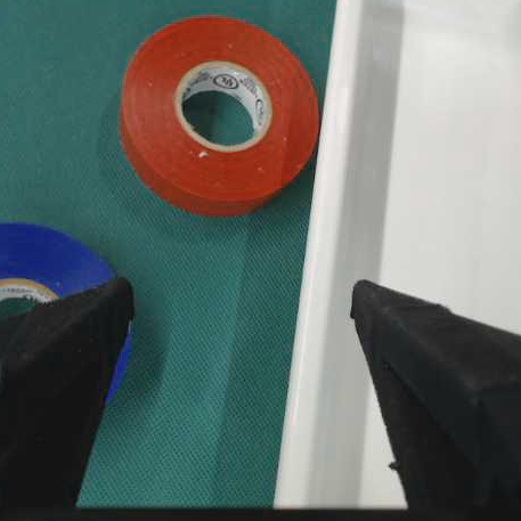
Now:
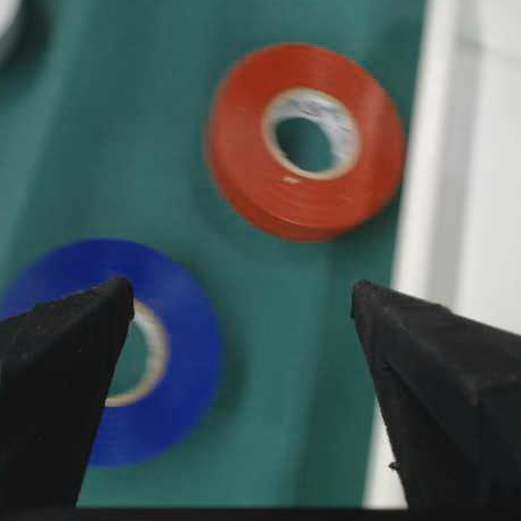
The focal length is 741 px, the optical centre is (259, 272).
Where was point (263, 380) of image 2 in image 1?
[181, 357]
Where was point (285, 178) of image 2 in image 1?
[197, 152]
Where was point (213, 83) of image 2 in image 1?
[122, 58]
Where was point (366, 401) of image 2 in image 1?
[283, 373]
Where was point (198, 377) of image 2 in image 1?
hidden
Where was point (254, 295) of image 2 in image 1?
[170, 273]
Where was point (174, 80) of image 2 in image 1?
[81, 56]
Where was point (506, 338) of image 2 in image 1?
on the gripper
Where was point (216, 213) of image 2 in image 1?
[128, 191]
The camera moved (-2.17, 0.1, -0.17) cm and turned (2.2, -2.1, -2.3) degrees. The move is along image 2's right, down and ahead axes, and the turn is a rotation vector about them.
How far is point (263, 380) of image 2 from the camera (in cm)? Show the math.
Same point in image 1: (181, 357)
Lens distortion: small
With the camera's turn undone = (181, 357) rotated by (-2.2, 2.1, 2.3) degrees = (204, 383)
Disparity in x = 204 - 263 = -59 px
Pixels from centre = 204 - 259 = -55 px
Depth = (focal length · move right - pixels from centre · move ahead) / disparity = (741 · (-2.17) - (-55) · (-0.17)) / (-59) = (-1607.97 - 9.35) / (-59) = -1617.32 / (-59) = 27.4 cm
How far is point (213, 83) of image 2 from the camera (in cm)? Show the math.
Same point in image 1: (122, 58)
Lens distortion: small
With the camera's turn undone = (122, 58) rotated by (-2.2, 2.1, 2.3) degrees = (159, 85)
Disparity in x = 159 - 213 = -54 px
Pixels from centre = 159 - 259 = -100 px
Depth = (focal length · move right - pixels from centre · move ahead) / disparity = (741 · (-2.17) - (-100) · (-0.17)) / (-54) = (-1607.97 - 17) / (-54) = -1624.97 / (-54) = 30.1 cm
